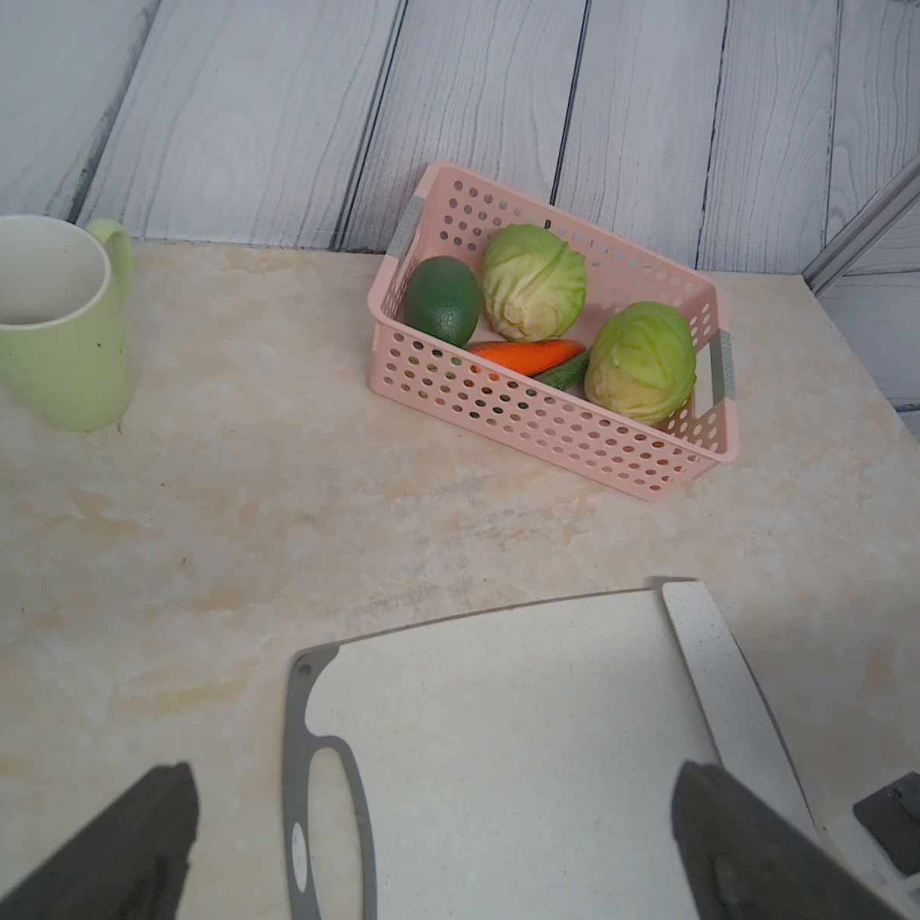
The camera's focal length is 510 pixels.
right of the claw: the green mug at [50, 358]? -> no
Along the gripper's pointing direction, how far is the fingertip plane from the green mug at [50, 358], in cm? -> 21.3
